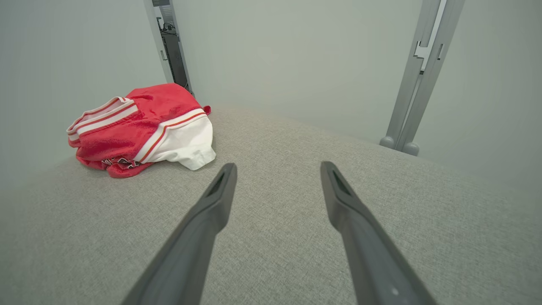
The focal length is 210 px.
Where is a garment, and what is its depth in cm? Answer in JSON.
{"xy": [139, 127], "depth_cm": 29.8}
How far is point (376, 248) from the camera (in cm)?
6.5
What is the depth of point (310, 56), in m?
0.666
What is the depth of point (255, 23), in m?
0.729
